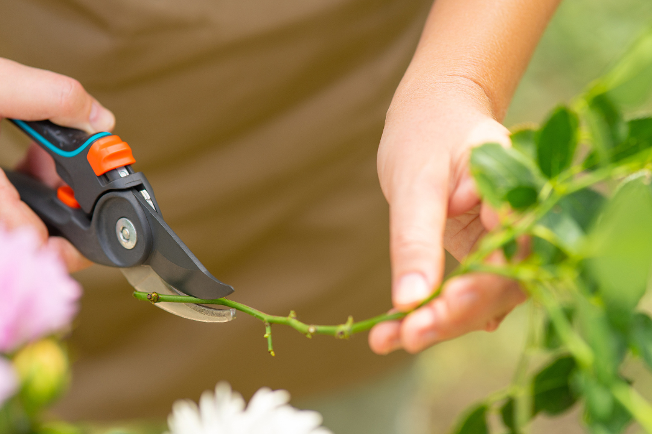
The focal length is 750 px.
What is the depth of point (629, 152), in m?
0.246
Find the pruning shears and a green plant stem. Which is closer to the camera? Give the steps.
Pruning shears: pixel (116, 217), depth ≈ 37.0 cm
Green plant stem: pixel (282, 320), depth ≈ 31.1 cm
Comparison: 31.1 < 37.0
Answer: green plant stem
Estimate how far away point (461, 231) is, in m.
0.351
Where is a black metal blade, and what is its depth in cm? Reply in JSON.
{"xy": [178, 261], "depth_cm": 35.0}
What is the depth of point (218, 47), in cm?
48.2
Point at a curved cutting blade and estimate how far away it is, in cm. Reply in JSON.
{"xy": [181, 310], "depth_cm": 36.0}
